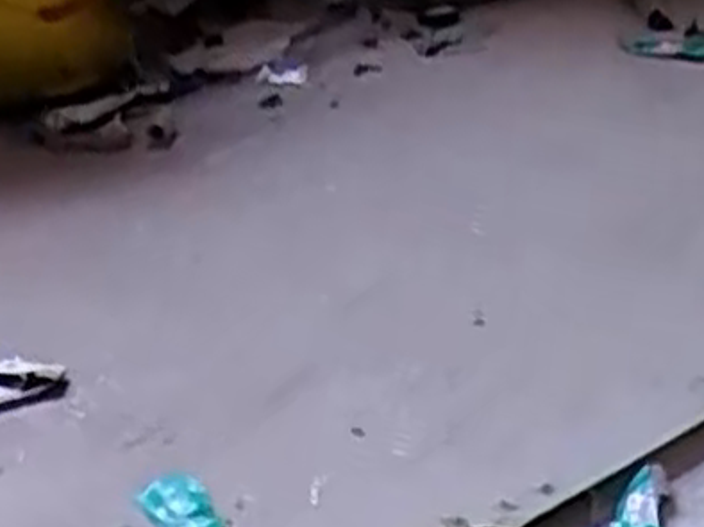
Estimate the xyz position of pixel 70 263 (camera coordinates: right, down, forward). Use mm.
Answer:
(-259, 1, 1191)

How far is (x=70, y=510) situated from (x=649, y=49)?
3.530 ft

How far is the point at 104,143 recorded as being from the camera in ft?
4.826

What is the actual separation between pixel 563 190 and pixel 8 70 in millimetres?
712

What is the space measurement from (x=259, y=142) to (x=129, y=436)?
0.647 meters

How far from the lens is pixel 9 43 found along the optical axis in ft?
4.956

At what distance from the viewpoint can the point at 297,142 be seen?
142.4 cm

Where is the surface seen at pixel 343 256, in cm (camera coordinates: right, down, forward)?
(-0.7, -0.6, 117.6)

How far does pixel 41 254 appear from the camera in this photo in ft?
3.995

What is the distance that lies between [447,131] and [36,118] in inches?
20.04

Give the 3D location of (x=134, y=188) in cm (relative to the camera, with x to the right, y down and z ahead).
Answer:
(-22.8, -7.8, 136.2)

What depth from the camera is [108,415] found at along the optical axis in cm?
92.2

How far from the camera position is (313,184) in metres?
1.311

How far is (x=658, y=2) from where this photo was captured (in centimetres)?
173.1

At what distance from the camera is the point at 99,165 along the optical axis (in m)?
1.441

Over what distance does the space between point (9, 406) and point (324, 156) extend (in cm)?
52.3

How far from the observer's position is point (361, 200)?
1267 mm
